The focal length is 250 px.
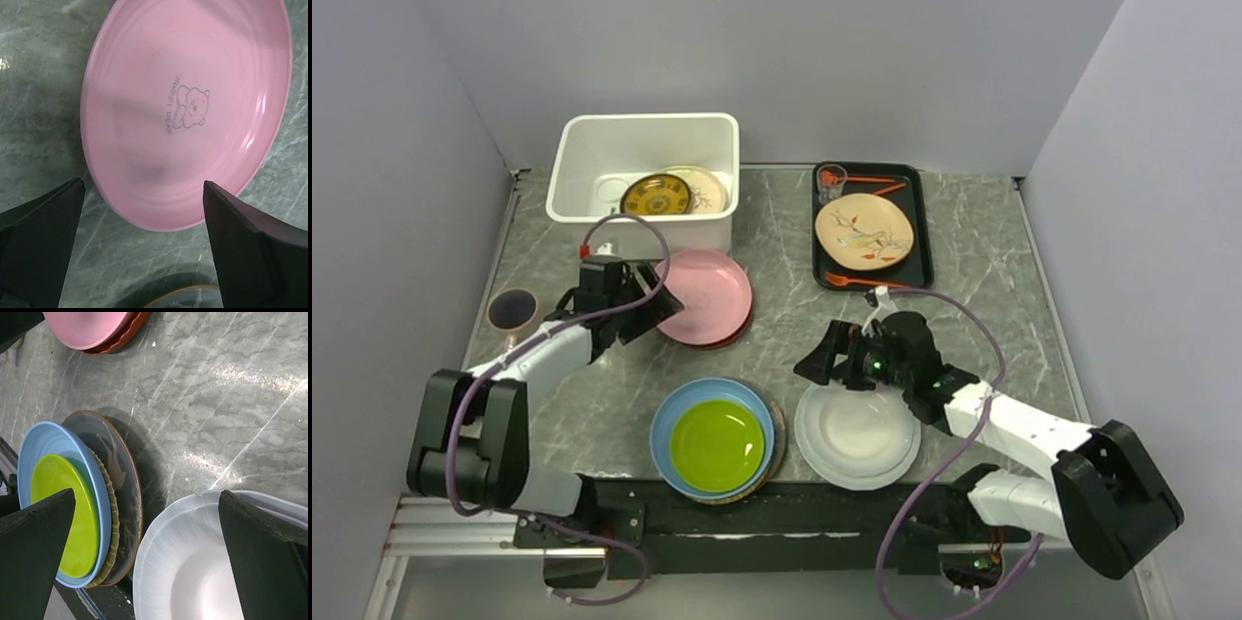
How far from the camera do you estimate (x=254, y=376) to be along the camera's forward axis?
18.2cm

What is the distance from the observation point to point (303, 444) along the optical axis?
0.533ft

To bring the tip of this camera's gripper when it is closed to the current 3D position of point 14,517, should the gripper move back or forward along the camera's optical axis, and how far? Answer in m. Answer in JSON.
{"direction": "back", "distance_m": 0.051}

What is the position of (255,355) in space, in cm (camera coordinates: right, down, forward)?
(7.4, -8.0, 18.0)

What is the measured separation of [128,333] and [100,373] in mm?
81

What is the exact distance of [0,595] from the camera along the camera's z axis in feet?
0.262

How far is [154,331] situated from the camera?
247 millimetres

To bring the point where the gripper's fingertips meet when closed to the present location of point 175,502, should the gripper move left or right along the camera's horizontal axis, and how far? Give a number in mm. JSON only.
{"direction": "right", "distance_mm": 21}

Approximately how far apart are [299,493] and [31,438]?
0.305m

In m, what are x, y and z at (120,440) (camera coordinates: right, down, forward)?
(-0.034, -0.026, 0.257)

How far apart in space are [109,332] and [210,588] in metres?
0.251

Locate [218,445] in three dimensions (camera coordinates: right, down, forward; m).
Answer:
(0.053, -0.016, 0.206)

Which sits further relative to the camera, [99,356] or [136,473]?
[99,356]

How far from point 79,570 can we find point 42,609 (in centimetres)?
19.5

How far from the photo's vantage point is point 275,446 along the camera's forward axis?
6.88 inches

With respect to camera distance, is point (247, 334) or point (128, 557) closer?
point (247, 334)

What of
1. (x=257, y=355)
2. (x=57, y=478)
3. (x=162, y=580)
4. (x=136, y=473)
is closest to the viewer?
(x=257, y=355)

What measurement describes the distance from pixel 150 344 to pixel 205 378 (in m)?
0.078

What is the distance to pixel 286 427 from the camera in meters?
0.169

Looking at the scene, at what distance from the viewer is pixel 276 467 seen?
0.175 metres

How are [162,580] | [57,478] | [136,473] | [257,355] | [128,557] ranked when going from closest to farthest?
[257,355]
[162,580]
[136,473]
[128,557]
[57,478]

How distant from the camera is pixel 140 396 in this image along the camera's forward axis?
265mm

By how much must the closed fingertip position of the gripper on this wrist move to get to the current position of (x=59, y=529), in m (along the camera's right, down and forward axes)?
(-0.042, 0.014, -0.022)

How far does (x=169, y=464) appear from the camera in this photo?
24.4 centimetres

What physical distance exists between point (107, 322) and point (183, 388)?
5.23 inches

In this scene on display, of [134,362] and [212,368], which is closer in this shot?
[212,368]

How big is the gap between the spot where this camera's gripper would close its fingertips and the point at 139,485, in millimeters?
94
